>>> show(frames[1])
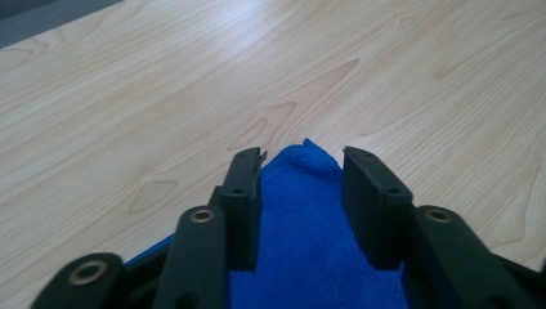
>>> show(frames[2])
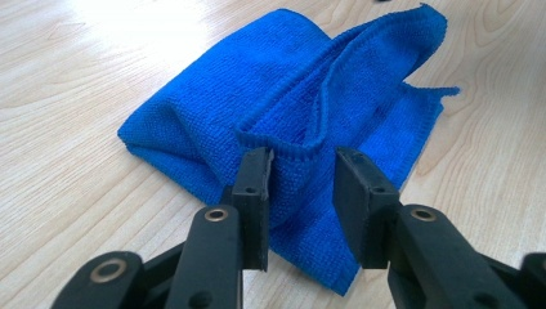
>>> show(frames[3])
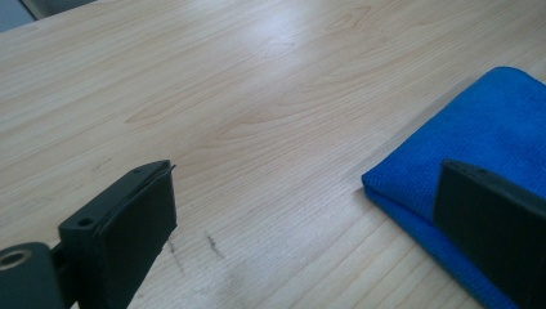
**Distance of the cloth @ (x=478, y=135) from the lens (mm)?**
163 millimeters

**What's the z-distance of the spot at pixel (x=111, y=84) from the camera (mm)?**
232 millimeters

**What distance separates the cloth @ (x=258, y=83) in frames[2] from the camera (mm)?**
160 millimeters

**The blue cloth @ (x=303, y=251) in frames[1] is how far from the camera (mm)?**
149 millimeters

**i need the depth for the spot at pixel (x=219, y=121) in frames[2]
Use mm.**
138 millimeters

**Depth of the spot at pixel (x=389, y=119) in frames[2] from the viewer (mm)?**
176 millimeters

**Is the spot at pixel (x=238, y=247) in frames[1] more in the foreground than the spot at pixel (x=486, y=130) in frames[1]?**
yes

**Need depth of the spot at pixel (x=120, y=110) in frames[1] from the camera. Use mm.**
198 millimeters

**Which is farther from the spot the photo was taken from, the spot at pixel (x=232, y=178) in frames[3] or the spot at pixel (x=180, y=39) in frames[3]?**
the spot at pixel (x=180, y=39) in frames[3]

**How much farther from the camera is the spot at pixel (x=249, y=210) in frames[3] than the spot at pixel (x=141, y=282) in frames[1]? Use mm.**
109 millimeters

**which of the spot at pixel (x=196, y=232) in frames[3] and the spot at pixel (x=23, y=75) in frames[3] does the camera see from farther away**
the spot at pixel (x=23, y=75) in frames[3]

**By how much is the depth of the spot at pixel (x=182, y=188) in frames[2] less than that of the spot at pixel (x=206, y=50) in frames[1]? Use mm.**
76 millimeters

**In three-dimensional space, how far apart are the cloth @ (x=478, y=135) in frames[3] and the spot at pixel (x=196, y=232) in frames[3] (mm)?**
176 millimeters

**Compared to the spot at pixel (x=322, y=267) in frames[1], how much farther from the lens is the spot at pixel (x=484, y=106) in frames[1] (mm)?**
65 millimeters

